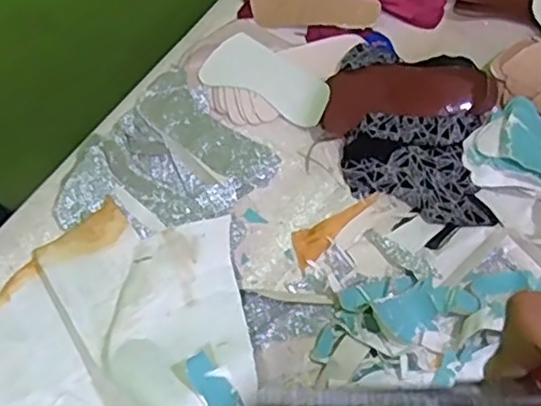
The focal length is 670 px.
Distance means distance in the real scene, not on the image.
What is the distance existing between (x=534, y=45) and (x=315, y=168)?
0.298 m

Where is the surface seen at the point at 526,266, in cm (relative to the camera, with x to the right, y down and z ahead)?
(27.2, 6.8, 69.8)

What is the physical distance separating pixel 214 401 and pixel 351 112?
36.3 cm

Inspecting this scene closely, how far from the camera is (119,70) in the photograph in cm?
127.0

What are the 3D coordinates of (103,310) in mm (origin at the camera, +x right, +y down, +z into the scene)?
(-167, 108, 674)

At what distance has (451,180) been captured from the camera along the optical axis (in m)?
0.734

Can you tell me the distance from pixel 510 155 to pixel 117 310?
449 millimetres

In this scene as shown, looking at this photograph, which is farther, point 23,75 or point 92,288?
point 23,75

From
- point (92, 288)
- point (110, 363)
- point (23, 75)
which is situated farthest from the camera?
point (23, 75)

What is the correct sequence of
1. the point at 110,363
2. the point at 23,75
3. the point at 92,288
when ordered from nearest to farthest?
the point at 110,363 → the point at 92,288 → the point at 23,75

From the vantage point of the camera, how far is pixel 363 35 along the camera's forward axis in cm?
82.7

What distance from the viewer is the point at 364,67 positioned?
773 mm

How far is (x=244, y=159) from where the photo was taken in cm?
76.1

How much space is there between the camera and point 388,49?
820 millimetres

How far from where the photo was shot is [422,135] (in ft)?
2.458

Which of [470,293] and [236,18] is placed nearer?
[470,293]

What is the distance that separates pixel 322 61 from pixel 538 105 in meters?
0.261

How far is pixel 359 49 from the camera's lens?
803mm

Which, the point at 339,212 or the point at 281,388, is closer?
the point at 281,388

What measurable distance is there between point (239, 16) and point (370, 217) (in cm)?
31.8

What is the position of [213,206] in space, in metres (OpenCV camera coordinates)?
(-0.063, 0.004, 0.737)

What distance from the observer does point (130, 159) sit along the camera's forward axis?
0.752m

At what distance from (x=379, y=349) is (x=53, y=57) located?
83.6 cm
